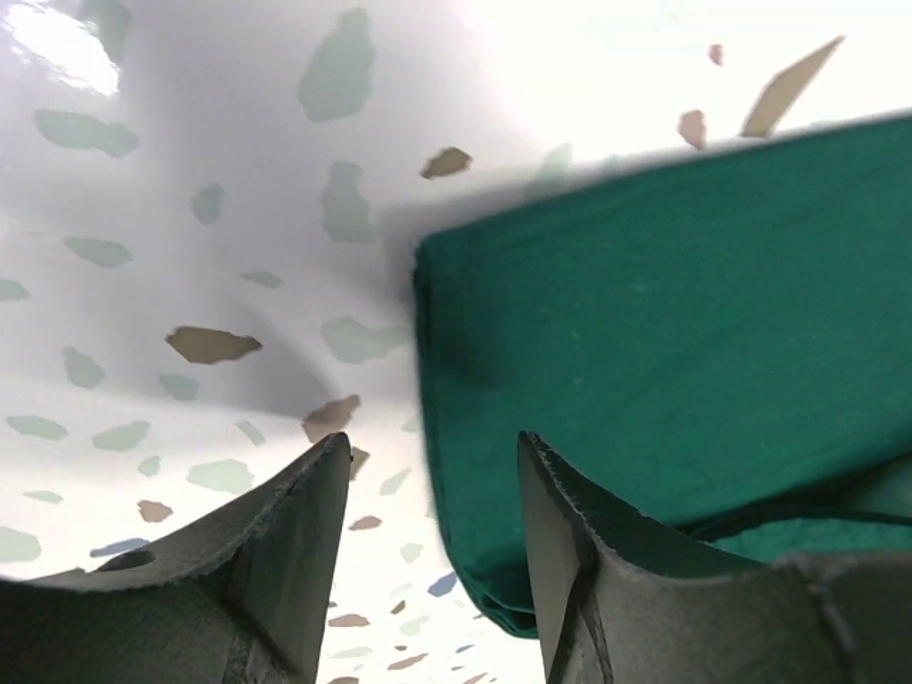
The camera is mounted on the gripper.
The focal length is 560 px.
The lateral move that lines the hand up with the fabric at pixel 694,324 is 7.8 cm right.
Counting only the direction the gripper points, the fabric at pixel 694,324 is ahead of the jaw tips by 3.6 cm.
